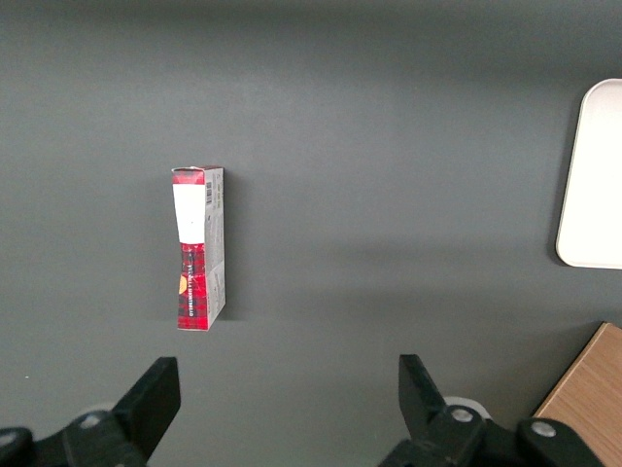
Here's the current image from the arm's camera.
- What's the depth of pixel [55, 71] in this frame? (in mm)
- Estimated at 485 millimeters.
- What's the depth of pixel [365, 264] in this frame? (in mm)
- Estimated at 543 millimeters.
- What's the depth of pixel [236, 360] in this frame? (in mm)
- Estimated at 575 millimeters.
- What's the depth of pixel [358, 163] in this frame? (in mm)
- Estimated at 512 millimeters.
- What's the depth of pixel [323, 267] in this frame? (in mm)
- Estimated at 545 millimeters.
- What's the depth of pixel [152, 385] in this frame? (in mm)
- Estimated at 118 millimeters.
